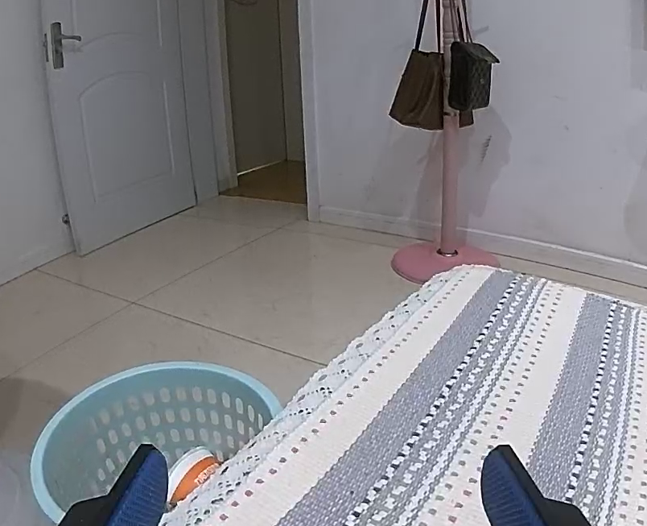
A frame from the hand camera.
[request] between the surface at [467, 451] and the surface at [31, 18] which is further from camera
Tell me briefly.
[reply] Looks like the surface at [31, 18].
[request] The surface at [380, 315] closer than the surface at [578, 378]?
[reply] No
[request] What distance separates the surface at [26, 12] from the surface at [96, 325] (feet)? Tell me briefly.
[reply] About 4.4 feet apart.
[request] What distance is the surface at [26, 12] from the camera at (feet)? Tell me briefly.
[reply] About 5.2 feet.
